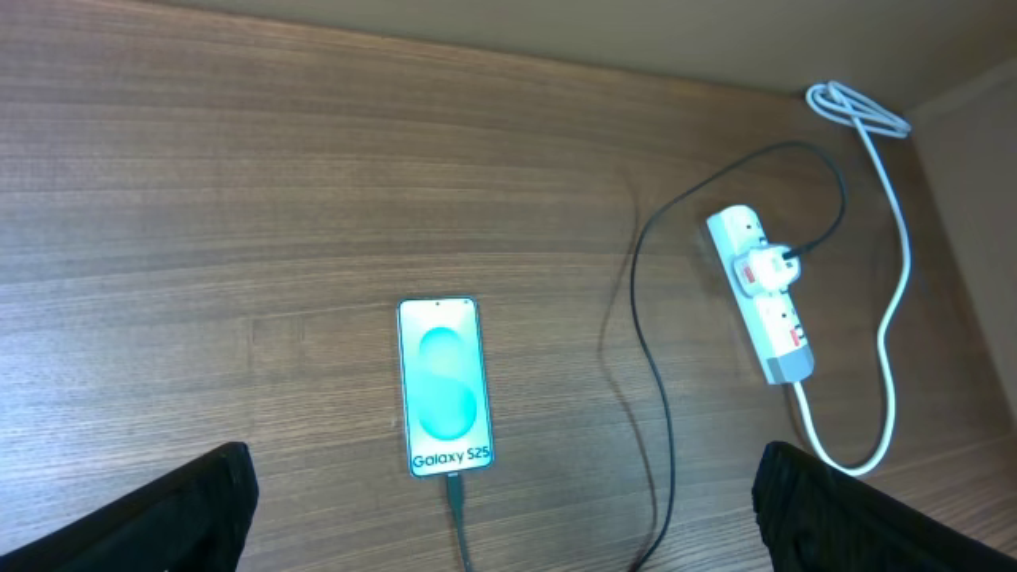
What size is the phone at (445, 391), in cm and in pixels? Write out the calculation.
Real span ≈ 14.5 cm
Edge pixels: (437, 298), (452, 471)
Span in pixels = √((452 − 437)² + (471 − 298)²) = 174 px
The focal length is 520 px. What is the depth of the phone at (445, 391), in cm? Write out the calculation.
Depth = focal length × real span / span in pixels = 520 × 14.5 / 174 = 43.3 cm
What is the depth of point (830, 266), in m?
0.669
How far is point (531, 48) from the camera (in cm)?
57.6
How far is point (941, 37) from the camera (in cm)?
65.8
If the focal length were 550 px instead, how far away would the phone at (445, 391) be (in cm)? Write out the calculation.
Depth = focal length × real span / span in pixels = 550 × 14.5 / 174 = 45.8 cm
